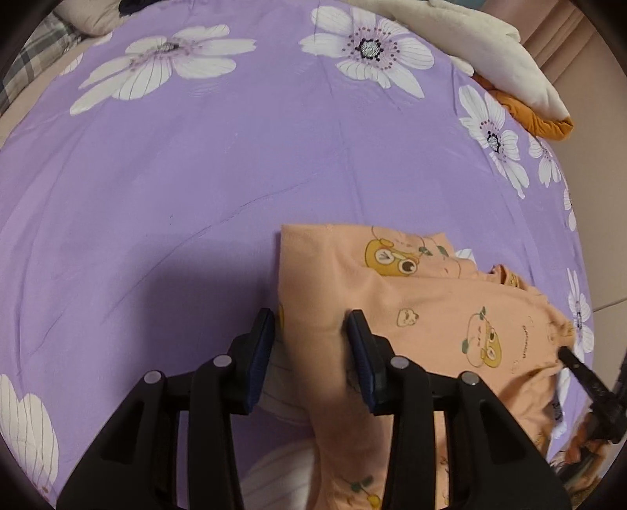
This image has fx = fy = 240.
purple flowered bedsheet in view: yes
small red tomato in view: no
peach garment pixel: (412,313)
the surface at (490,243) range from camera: 0.205 meters
